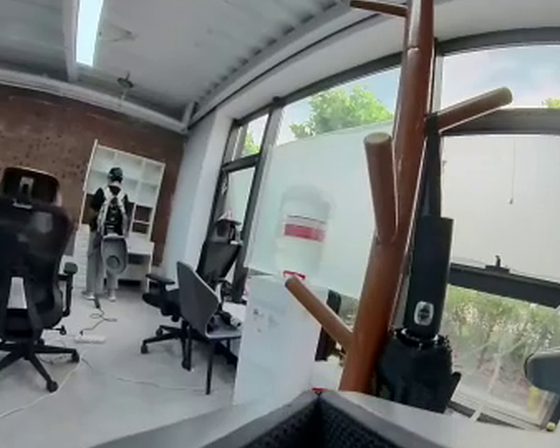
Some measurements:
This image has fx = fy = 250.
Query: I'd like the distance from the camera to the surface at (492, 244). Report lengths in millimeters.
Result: about 924 mm
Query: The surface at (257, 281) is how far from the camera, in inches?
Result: about 46.8 in
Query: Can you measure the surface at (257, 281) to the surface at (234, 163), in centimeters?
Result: about 209.9 cm
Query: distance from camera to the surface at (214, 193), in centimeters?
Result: about 317.7 cm
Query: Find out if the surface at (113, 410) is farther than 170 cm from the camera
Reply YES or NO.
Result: NO
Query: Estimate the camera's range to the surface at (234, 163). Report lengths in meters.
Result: about 2.989 m
